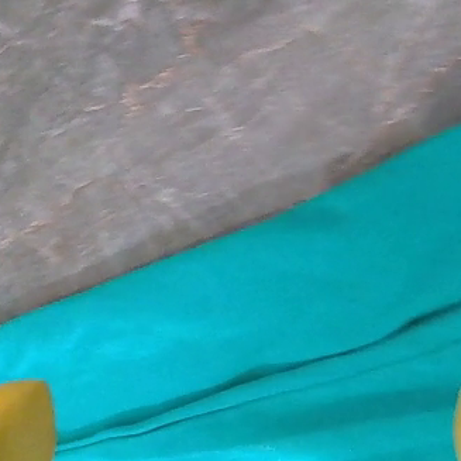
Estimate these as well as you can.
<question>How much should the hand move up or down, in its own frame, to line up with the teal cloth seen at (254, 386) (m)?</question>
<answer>0.062 down</answer>
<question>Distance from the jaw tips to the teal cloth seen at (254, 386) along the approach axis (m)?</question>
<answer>0.066</answer>
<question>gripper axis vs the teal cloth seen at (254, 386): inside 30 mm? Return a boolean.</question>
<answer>False</answer>
